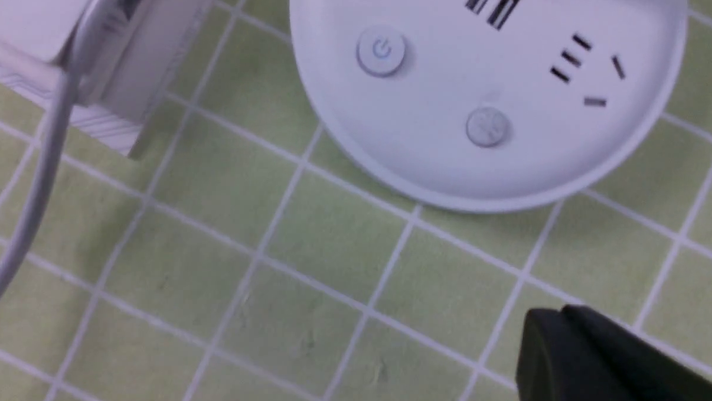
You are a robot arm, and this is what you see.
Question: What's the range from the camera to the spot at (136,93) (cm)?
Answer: 20.4

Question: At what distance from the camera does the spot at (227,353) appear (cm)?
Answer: 21.2

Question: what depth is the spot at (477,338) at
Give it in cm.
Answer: 21.8

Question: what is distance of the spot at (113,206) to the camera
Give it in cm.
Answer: 21.0

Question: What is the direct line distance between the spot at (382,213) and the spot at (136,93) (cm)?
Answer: 10.5

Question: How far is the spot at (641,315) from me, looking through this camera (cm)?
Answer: 22.2

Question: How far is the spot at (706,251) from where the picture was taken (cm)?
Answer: 22.3

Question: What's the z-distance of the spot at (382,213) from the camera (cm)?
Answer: 21.6

